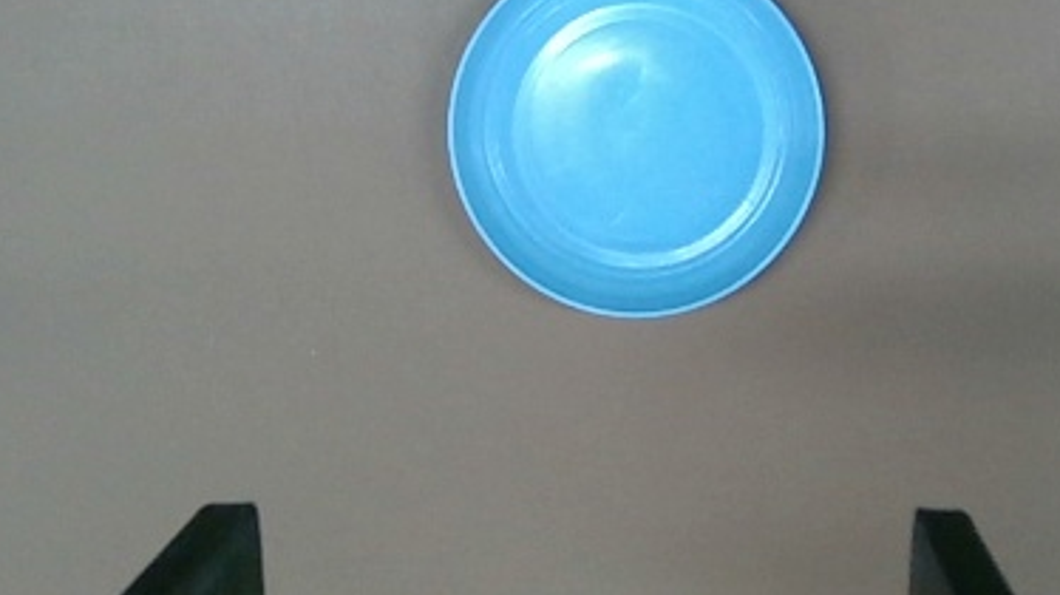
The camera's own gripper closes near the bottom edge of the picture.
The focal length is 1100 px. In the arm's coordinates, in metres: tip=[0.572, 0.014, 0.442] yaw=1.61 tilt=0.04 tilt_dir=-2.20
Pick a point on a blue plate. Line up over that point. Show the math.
Blue plate: pixel (636, 100)
Spot straight below the gripper: (662, 217)
Error right in the picture ≈ -0.012 m
Error up in the picture ≈ 0.065 m
Picture right, in the arm's axes = (cos(yaw), sin(yaw)) = (cos(1.61), sin(1.61)) = (-0.039, 0.999)
Picture up, in the arm's axes = (-sin(yaw), cos(yaw)) = (-0.999, -0.039)
Move = error right × picture right + error up × picture up = -0.012 × (-0.039, 0.999) + 0.065 × (-0.999, -0.039) = (-0.064, -0.015) m
Goal = tip + move = (0.572, 0.014) + (-0.064, -0.015) = (0.508, -0.001) m
Length of the move = √((-0.064)² + (-0.015)²) = 0.066 m
Already lined up (within 0.02 m)? 0.066 ≥ 0.02, so no
